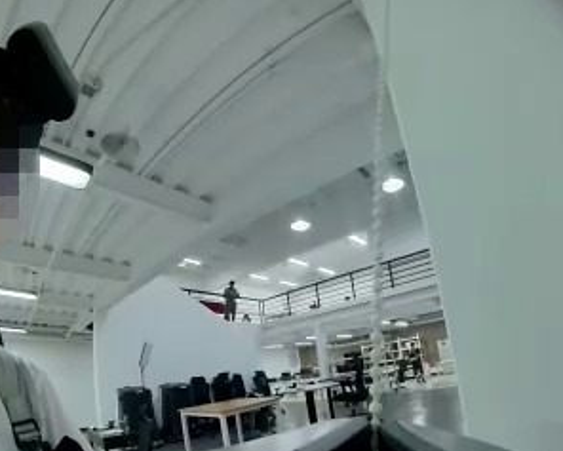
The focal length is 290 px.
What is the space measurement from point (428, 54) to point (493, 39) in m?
0.062

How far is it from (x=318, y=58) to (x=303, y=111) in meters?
0.358

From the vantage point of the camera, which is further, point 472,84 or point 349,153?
point 349,153

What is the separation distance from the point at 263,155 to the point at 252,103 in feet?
1.421

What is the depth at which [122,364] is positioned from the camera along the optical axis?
4.068m

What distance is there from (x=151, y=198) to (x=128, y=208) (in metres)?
0.466

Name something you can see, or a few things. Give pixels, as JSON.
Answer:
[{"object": "chain", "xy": [377, 354]}]

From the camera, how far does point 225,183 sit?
2352mm

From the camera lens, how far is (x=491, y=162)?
0.171 metres

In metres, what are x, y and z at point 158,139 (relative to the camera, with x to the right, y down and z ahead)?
(-0.786, -0.545, 1.899)

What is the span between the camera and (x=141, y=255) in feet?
10.640

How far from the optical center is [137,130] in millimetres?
1811

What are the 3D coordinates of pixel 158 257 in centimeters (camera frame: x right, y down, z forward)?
(-124.6, 29.1, 299.2)

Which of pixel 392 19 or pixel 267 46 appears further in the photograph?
pixel 267 46

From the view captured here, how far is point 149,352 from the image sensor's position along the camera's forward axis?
168.85 inches

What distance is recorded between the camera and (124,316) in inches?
169.49

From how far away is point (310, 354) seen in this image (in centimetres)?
473.0

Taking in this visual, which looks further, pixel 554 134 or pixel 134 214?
pixel 134 214
